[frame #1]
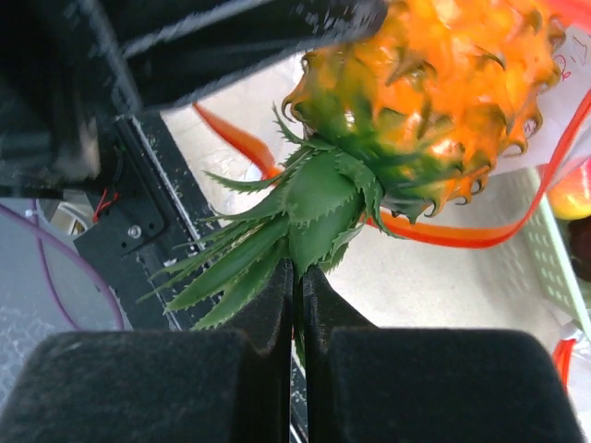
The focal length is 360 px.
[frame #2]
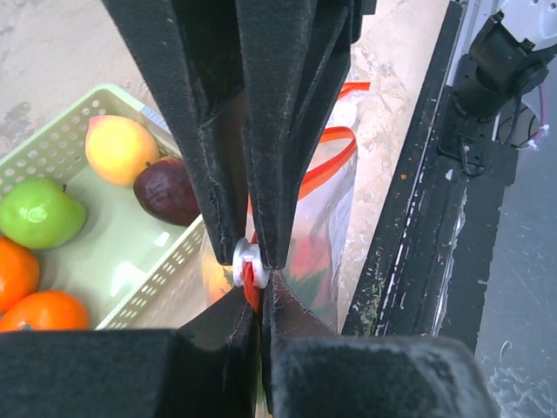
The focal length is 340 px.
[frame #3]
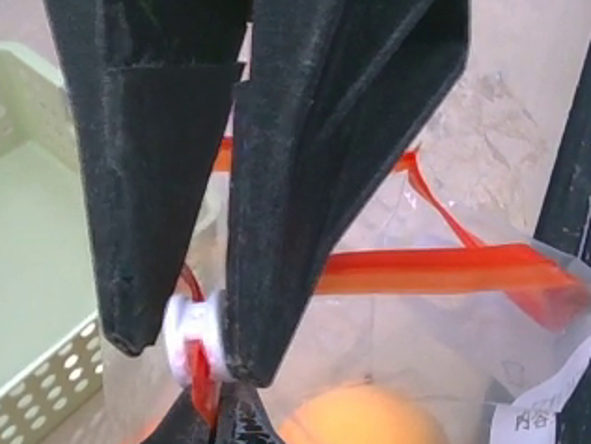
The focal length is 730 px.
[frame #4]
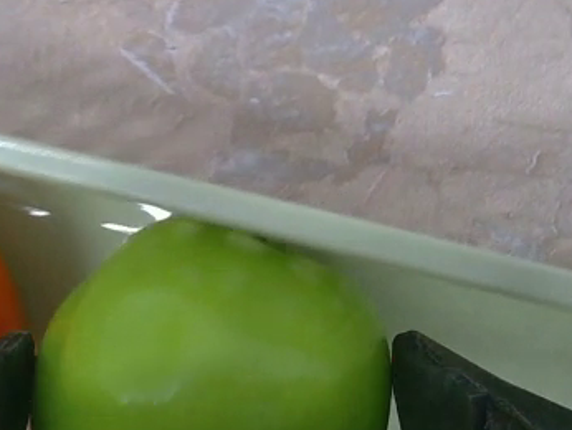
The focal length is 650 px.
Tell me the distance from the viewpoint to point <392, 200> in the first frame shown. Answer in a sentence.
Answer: The picture puts point <392, 200> in the first frame shown at a depth of 14.9 cm.
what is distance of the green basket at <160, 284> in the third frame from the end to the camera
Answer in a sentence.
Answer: The camera is separated from the green basket at <160, 284> in the third frame from the end by 36.4 cm.
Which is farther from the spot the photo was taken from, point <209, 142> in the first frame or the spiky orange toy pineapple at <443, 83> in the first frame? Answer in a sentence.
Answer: Comparing the spiky orange toy pineapple at <443, 83> in the first frame and point <209, 142> in the first frame, the more distant object is point <209, 142> in the first frame.
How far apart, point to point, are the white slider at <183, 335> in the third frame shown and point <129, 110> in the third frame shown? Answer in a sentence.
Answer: The estimated distance from point <129, 110> in the third frame shown to the white slider at <183, 335> in the third frame shown is 3.7 cm.
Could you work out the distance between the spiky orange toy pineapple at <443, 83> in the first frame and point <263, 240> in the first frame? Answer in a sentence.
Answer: The spiky orange toy pineapple at <443, 83> in the first frame and point <263, 240> in the first frame sit about 8.3 cm from each other.
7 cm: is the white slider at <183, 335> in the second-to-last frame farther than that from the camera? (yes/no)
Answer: Yes
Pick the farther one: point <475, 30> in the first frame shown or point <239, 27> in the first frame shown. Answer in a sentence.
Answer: Ranking point <475, 30> in the first frame shown and point <239, 27> in the first frame shown by depth, the farther comes out as point <475, 30> in the first frame shown.
